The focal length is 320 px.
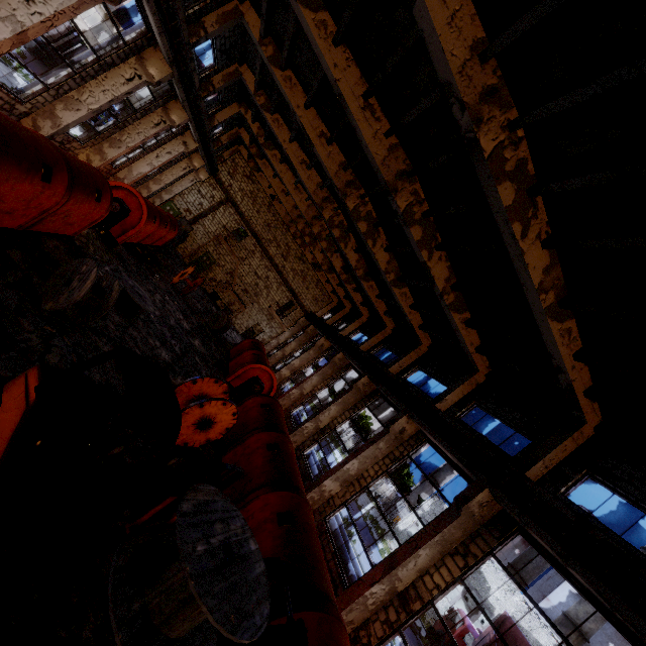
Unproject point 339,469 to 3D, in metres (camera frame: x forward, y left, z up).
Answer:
(13.09, -0.67, -5.95)

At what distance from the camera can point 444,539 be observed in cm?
907

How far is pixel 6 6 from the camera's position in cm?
797

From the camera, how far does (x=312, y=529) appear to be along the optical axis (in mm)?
7812

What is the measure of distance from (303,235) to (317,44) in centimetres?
1876

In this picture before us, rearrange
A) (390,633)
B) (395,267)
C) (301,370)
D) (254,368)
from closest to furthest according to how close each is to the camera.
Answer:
(390,633), (395,267), (254,368), (301,370)

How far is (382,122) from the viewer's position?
10.8 metres

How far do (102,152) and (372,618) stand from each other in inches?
876

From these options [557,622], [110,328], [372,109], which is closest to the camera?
[110,328]

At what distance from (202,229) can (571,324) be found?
29921 mm

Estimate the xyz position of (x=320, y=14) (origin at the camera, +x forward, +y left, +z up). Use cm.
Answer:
(970, 8, 926)

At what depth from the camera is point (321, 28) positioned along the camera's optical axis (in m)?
9.77

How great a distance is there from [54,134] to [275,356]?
70.1 feet

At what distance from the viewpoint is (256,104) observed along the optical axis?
18.0 m

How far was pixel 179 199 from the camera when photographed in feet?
97.6

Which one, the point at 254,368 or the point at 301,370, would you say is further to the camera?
the point at 301,370

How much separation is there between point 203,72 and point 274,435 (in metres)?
17.8

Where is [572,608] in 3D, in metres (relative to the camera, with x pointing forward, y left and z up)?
(37.41, -28.93, -33.02)

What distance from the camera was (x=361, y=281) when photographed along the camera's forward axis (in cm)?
2123

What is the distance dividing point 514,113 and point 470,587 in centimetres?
3581

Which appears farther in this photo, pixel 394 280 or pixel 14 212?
pixel 394 280

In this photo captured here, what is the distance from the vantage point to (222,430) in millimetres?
9766
